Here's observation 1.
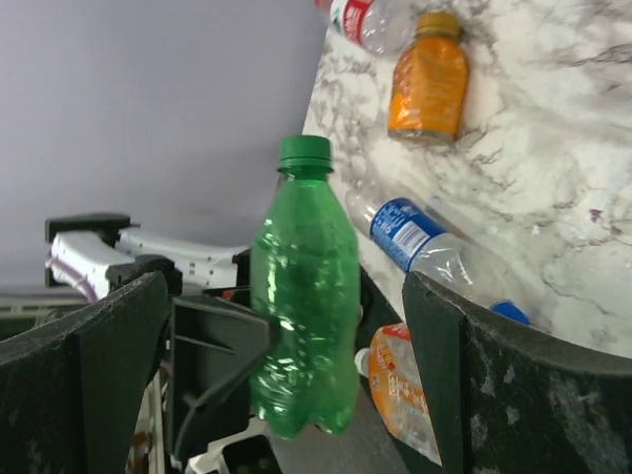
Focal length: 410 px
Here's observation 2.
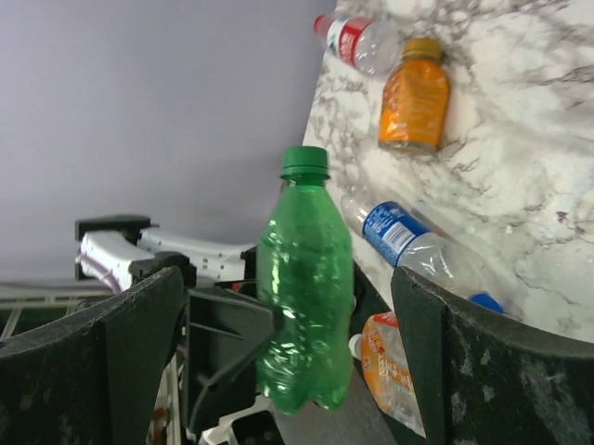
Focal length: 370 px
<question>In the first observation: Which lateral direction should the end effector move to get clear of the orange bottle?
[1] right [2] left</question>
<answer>2</answer>
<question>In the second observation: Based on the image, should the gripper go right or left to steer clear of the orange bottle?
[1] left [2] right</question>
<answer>1</answer>
